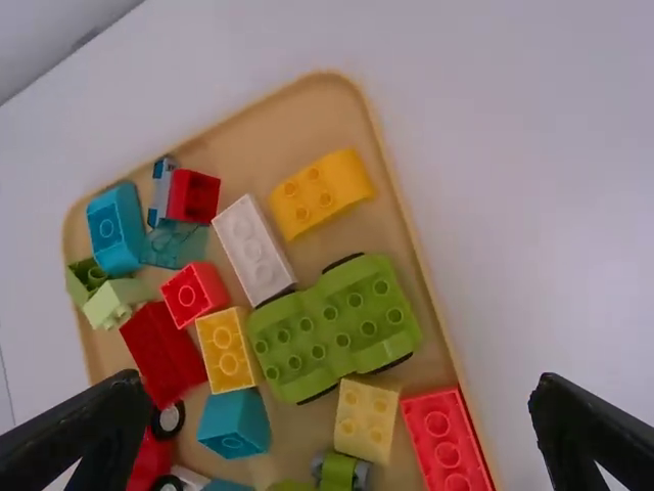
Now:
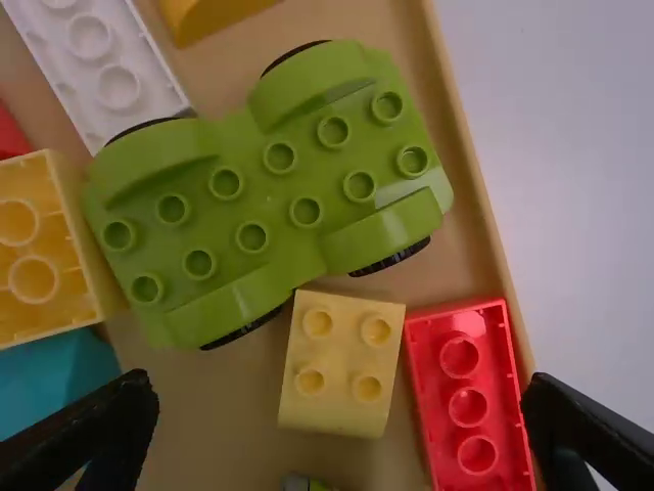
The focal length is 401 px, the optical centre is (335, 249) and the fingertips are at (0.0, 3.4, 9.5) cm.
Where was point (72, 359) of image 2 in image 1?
[242, 402]
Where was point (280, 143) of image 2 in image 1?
[329, 307]
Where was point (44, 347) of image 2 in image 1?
[231, 394]
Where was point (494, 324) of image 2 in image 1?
[454, 403]
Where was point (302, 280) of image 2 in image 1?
[343, 374]
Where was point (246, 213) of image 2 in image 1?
[315, 340]
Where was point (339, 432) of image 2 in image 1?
[362, 457]
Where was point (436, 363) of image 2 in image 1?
[423, 426]
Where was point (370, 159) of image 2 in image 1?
[372, 314]
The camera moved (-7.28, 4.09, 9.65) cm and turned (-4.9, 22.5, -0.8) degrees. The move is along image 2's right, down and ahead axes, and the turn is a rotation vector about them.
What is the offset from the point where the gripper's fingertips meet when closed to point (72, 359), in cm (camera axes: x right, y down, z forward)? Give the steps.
In image 1: (242, 402)
Lens distortion: small
Corrected for the turn = (242, 402) rotated by (4.9, -22.5, 0.8) degrees = (53, 386)
Disparity in y = 386 - 359 = 27 px
Pixels from centre = 386 - 249 = 137 px
Depth = (focal length * move down - pixels from centre * move ahead) / disparity = (401 * 4.09 - 137 * 9.65) / 27 = (1640.09 - 1322.05) / 27 = 318.04 / 27 = 11.8 cm
Right of the camera ~ -7.9 cm
Down from the camera ~ 3.3 cm
Offset = (right, down, depth) - fingertips = (-7.9, 3.3, 11.8) - (0.0, 3.4, 9.5) = (-7.9, -0.1, 2.3) cm
Between the fingers? no
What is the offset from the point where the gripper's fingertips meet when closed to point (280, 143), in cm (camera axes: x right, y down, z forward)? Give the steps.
In image 1: (329, 307)
Lens distortion: small
Corrected for the turn = (329, 307) rotated by (4.9, -22.5, 0.8) degrees = (162, 274)
Disparity in y = 274 - 143 = 131 px
Pixels from centre = 274 - 249 = 25 px
Depth = (focal length * move down - pixels from centre * move ahead) / disparity = (401 * 4.09 - 25 * 9.65) / 131 = (1640.09 - 241.25) / 131 = 1398.84 / 131 = 10.7 cm
Right of the camera = (x - centre x) * depth / focal length = (280 - 335) * 10.7 / 401 = -1.5 cm
Down from the camera = (y - centre y) * depth / focal length = (143 - 249) * 10.7 / 401 = -2.8 cm
Offset = (right, down, depth) - fingertips = (-1.5, -2.8, 10.7) - (0.0, 3.4, 9.5) = (-1.5, -6.2, 1.2) cm
Between the fingers? no
